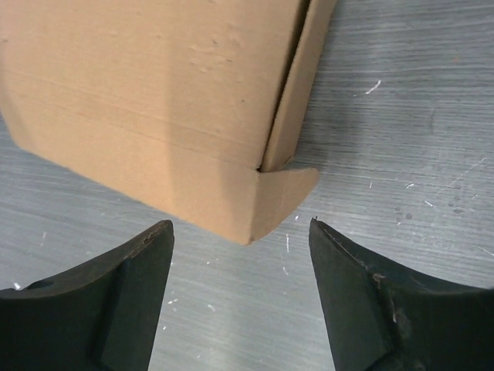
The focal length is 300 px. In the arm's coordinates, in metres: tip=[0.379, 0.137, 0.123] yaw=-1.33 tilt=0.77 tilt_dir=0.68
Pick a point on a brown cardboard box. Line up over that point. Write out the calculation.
Brown cardboard box: at (170, 100)
Spot straight below the gripper: (271, 201)
Error right in the picture ≈ -0.064 m
Error up in the picture ≈ 0.065 m
Picture right, in the arm's axes = (cos(yaw), sin(yaw)) = (cos(-1.33), sin(-1.33)) = (0.238, -0.971)
Picture up, in the arm's axes = (-sin(yaw), cos(yaw)) = (0.971, 0.238)
Move = error right × picture right + error up × picture up = -0.064 × (0.238, -0.971) + 0.065 × (0.971, 0.238) = (0.048, 0.078) m
Target = tip + move = (0.379, 0.137) + (0.048, 0.078) = (0.427, 0.215) m
Length of the move = √(0.048² + 0.078²) = 0.092 m
Lined up before the move (within 0.02 m)? 0.092 ≥ 0.02, so no
